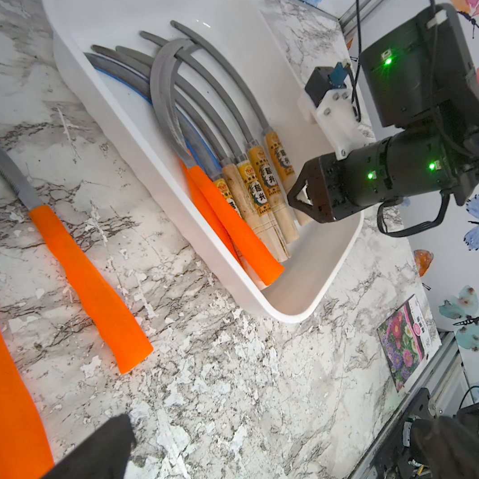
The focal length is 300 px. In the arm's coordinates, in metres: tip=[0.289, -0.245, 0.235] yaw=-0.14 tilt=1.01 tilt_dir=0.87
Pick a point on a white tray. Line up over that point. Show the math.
White tray: pixel (95, 13)
Where the gripper would land: (104, 392)
Error right in the image ~ -0.069 m
Error up in the image ~ 0.324 m
Image right, in the arm's axes = (cos(yaw), sin(yaw)) = (cos(-0.14), sin(-0.14)) = (0.990, -0.140)
Image up, in the arm's axes = (-sin(yaw), cos(yaw)) = (0.140, 0.990)
Move = error right * image right + error up * image up = -0.069 * (0.990, -0.140) + 0.324 * (0.140, 0.990) = (-0.023, 0.330) m
Target = tip + move = (0.289, -0.245) + (-0.023, 0.330) = (0.266, 0.085) m
Length of the move = sqrt((-0.023)**2 + 0.330**2) = 0.331 m
Lined up before the move (within 0.02 m)? 0.331 >= 0.02, so no
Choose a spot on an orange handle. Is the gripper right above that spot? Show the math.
Orange handle: pixel (116, 324)
Where the gripper would land: (104, 392)
Error right in the image ~ -0.003 m
Error up in the image ~ 0.051 m
Image right, in the arm's axes = (cos(yaw), sin(yaw)) = (cos(-0.14), sin(-0.14)) = (0.990, -0.140)
Image up, in the arm's axes = (-sin(yaw), cos(yaw)) = (0.140, 0.990)
Move = error right * image right + error up * image up = -0.003 * (0.990, -0.140) + 0.051 * (0.140, 0.990) = (0.004, 0.051) m
Target = tip + move = (0.289, -0.245) + (0.004, 0.051) = (0.293, -0.194) m
Length of the move = sqrt(0.004**2 + 0.051**2) = 0.051 m
Lined up (within 0.02 m)? 0.051 >= 0.02, so no
